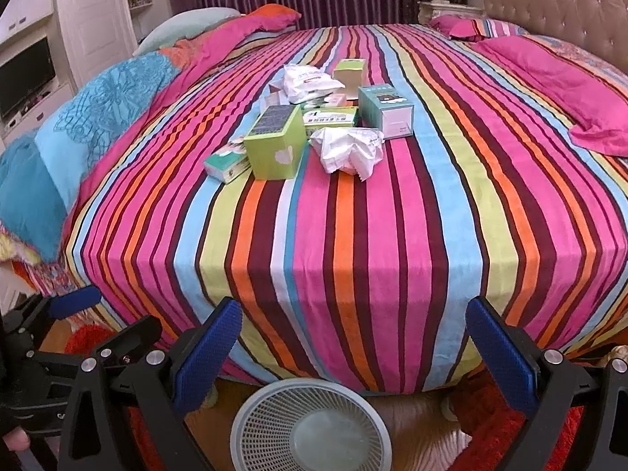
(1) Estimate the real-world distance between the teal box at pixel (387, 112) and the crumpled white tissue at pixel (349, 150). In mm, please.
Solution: 92 millimeters.
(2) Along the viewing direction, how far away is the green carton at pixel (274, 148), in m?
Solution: 0.269 meters.
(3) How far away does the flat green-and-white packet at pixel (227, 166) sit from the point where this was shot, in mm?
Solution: 294 millimeters.
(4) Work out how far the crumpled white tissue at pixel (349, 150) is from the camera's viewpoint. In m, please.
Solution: 0.255 meters.
